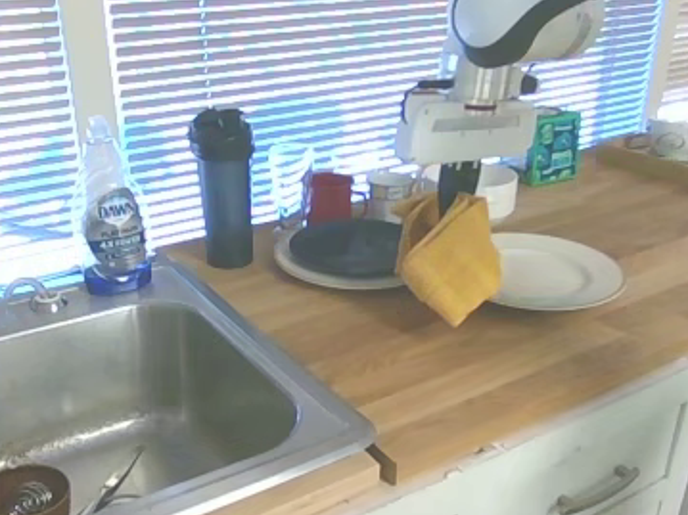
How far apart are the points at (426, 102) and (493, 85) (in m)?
0.080
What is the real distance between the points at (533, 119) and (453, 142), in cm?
12.4
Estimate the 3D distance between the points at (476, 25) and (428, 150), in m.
0.180
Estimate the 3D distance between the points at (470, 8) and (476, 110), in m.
0.171
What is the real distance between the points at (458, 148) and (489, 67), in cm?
15.8
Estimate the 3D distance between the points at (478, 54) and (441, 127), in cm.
14.5
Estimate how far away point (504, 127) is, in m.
0.940
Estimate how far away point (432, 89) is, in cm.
88.1
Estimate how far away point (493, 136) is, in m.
0.936
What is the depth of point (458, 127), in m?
0.908
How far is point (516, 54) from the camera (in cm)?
74.4
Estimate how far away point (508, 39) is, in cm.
73.1
